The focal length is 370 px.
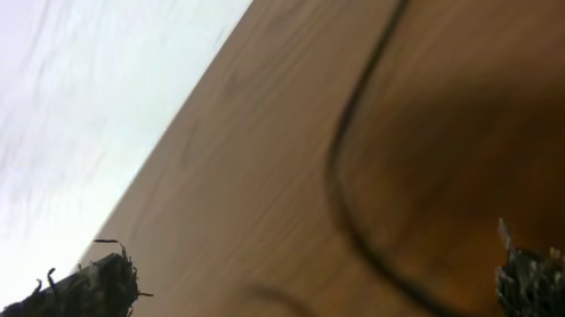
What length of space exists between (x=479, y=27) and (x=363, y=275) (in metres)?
0.121

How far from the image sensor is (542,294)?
0.074m

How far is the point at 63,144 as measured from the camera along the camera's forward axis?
45.7 cm

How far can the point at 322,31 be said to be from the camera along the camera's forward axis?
256 millimetres

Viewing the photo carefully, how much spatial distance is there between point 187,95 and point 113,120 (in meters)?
0.092

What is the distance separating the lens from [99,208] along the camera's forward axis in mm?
543

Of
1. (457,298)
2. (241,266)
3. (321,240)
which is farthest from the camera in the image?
(241,266)

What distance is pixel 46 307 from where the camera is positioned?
7.2 centimetres

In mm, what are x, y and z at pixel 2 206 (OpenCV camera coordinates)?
(-364, 63, 507)

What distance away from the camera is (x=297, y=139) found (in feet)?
0.790

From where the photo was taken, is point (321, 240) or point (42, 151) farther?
point (42, 151)

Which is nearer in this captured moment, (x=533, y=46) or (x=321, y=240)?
(x=533, y=46)

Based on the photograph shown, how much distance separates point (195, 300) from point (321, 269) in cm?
13.9

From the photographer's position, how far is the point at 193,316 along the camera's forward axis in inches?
11.04

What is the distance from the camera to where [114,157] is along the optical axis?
487mm

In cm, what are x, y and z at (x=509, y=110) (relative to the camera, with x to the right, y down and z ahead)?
(8.6, -1.8, 13.3)

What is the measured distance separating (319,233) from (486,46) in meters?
0.120

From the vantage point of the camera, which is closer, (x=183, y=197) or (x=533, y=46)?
(x=533, y=46)

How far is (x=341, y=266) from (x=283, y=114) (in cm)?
12.2

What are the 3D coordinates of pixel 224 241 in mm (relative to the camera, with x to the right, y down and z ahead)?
(-42, 61, 278)

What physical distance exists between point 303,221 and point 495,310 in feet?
0.364

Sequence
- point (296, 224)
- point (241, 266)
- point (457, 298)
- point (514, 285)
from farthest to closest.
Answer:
point (241, 266) → point (296, 224) → point (457, 298) → point (514, 285)

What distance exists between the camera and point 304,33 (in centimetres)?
27.4
